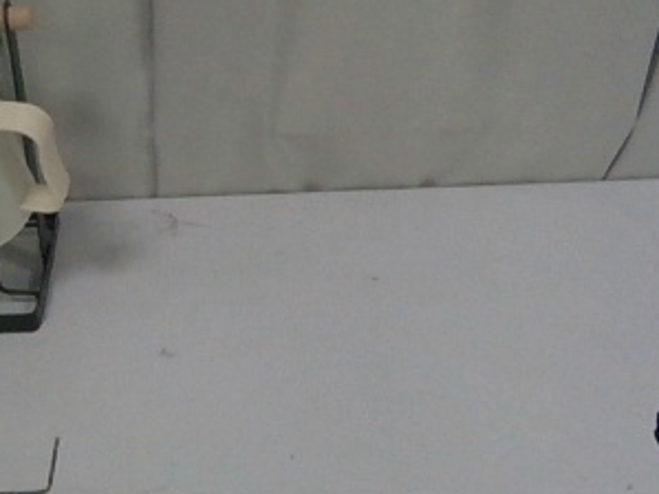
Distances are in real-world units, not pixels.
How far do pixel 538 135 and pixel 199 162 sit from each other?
24.3 cm

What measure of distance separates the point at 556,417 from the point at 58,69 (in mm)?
362

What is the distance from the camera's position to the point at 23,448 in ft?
1.42

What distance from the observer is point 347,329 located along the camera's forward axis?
53.0 cm

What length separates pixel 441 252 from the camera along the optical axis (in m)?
0.60

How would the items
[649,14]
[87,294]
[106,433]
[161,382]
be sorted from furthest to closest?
[649,14] → [87,294] → [161,382] → [106,433]

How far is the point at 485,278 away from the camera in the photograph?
58.2 cm

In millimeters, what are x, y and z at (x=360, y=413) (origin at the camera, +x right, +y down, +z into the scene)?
(15, 87, 473)

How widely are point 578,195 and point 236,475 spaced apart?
36.6 centimetres

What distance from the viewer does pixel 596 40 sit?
59.9 centimetres

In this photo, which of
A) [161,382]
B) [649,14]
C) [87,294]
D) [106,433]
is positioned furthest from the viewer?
[649,14]

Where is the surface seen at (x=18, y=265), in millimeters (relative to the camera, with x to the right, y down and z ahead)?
(-199, 13, 544)

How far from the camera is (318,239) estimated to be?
60.6 cm

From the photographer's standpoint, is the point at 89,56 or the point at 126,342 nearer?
the point at 126,342

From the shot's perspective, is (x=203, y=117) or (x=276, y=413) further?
(x=203, y=117)

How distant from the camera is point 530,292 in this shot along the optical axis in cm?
57.1

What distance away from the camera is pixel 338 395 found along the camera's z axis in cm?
48.3

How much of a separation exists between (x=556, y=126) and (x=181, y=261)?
28.2 cm

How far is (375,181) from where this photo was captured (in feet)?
2.16

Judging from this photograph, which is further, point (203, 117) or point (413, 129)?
point (413, 129)

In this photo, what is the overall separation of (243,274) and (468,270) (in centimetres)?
14.5

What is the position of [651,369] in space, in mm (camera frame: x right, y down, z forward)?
(175, 67, 520)

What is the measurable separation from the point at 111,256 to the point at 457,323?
8.86 inches
